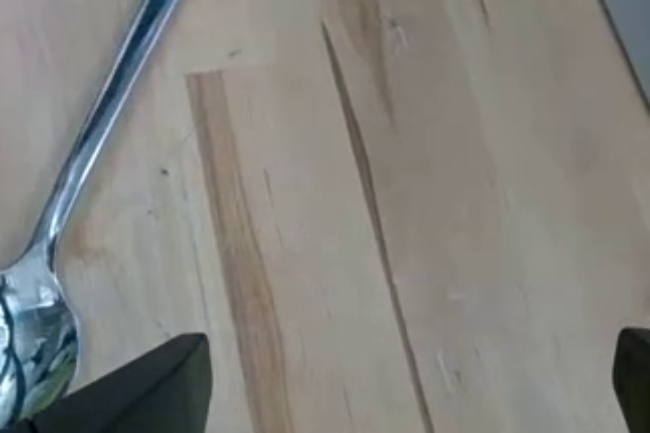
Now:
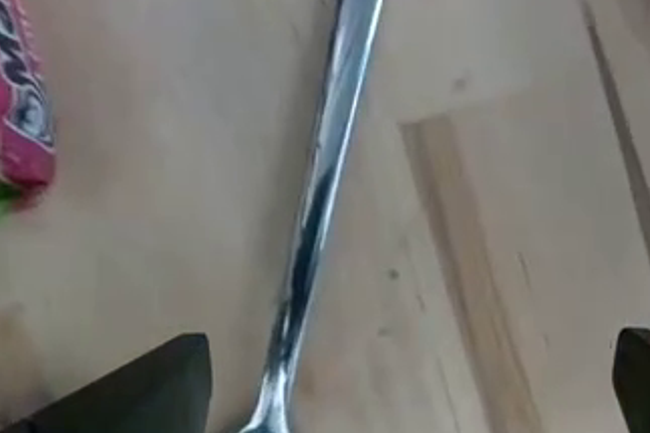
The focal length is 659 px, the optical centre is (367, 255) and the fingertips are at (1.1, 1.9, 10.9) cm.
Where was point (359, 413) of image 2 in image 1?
[119, 272]
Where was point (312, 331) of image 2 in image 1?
[88, 197]
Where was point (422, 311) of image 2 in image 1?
[185, 200]
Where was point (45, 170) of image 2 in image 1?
out of view
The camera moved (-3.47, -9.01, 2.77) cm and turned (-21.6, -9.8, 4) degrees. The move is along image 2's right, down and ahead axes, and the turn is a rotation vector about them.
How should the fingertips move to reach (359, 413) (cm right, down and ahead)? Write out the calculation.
Match in image 1: (119, 272)
Lens distortion: small
Without the rotation = (119, 272) rotated by (21.6, 9.8, -4) degrees = (225, 33)
Shift in y = 33 - 413 = -380 px
Pixels from centre = 33 - 255 = -222 px
Depth = (focal length × move down - pixels from centre × move ahead) / shift = (659 × (-9.01) - (-222) × 2.77) / (-380) = (-5937.59 - (-614.94)) / (-380) = -5322.65 / (-380) = 14.0 cm
Right of the camera = (x - centre x) × depth / focal length = (359 - 367) × 14.0 / 659 = -0.2 cm
Down from the camera = (y - centre y) × depth / focal length = (413 - 255) × 14.0 / 659 = 3.4 cm
Offset = (right, down, depth) - fingertips = (-0.2, 3.4, 14.0) - (1.1, 1.9, 10.9) = (-1.3, 1.5, 3.1) cm
Between the fingers? no
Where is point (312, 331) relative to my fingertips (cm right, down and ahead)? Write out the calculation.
Match in image 1: (88, 197)
Lens distortion: small
Without the rotation = (88, 197) rotated by (21.6, 9.8, -4) degrees = (180, -46)
Shift in y = -46 - 331 = -377 px
Pixels from centre = -46 - 255 = -301 px
Depth = (focal length × move down - pixels from centre × move ahead) / shift = (659 × (-9.01) - (-301) × 2.77) / (-377) = (-5937.59 - (-833.77)) / (-377) = -5103.82 / (-377) = 13.5 cm
Right of the camera = (x - centre x) × depth / focal length = (312 - 367) × 13.5 / 659 = -1.1 cm
Down from the camera = (y - centre y) × depth / focal length = (331 - 255) × 13.5 / 659 = 1.6 cm
Offset = (right, down, depth) - fingertips = (-1.1, 1.6, 13.5) - (1.1, 1.9, 10.9) = (-2.2, -0.3, 2.6) cm
Between the fingers? no
